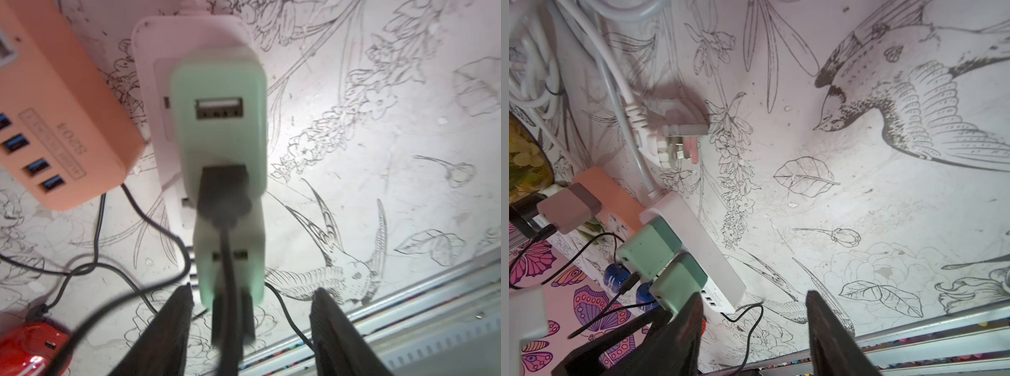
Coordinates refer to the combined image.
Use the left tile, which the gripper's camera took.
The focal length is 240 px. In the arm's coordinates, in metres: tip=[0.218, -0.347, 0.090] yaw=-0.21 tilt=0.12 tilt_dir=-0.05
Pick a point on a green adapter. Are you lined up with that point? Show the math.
Green adapter: pixel (218, 93)
Going straight down, the gripper lands at: (253, 300)
Offset right in the picture ≈ -0.009 m
Offset up in the picture ≈ 0.075 m
Picture right, in the arm's axes = (cos(yaw), sin(yaw)) = (cos(-0.21), sin(-0.21)) = (0.978, -0.208)
Picture up, in the arm's axes = (-sin(yaw), cos(yaw)) = (0.208, 0.978)
Move = offset right · picture right + offset up · picture up = -0.009 · (0.978, -0.208) + 0.075 · (0.208, 0.978) = (0.007, 0.075) m
New position = tip + move = (0.218, -0.347) + (0.007, 0.075) = (0.225, -0.272) m
Distance to move = √(0.007² + 0.075²) = 0.075 m
Lined up (within 0.02 m)? 0.075 ≥ 0.02, so no
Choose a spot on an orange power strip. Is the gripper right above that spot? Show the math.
Orange power strip: pixel (41, 93)
Going straight down, the gripper lands at: (253, 300)
Offset right in the picture ≈ -0.081 m
Offset up in the picture ≈ 0.069 m
Picture right, in the arm's axes = (cos(yaw), sin(yaw)) = (cos(-0.21), sin(-0.21)) = (0.978, -0.208)
Picture up, in the arm's axes = (-sin(yaw), cos(yaw)) = (0.208, 0.978)
Move = offset right · picture right + offset up · picture up = -0.081 · (0.978, -0.208) + 0.069 · (0.208, 0.978) = (-0.065, 0.084) m
New position = tip + move = (0.218, -0.347) + (-0.065, 0.084) = (0.153, -0.263) m
Distance to move = √((-0.065)² + 0.084²) = 0.106 m
Lined up (within 0.02 m)? 0.106 ≥ 0.02, so no
